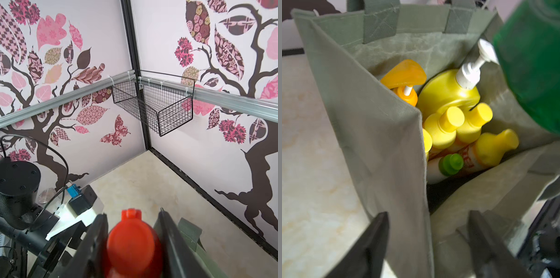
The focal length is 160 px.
Q: how far should the hand go to the side and up or down to be in front of the orange pump bottle at (404, 74)
A: Go 24 millimeters to the left and 65 millimeters up.
Q: In order to align with the yellow white-pump bottle at (446, 93), should the arm translate left or right?
A: Confirmed: right.
Q: Before grasping, in my camera's picture, do I need to go up or down to point straight at the yellow white-pump bottle at (446, 93)?
A: Up, in the image.
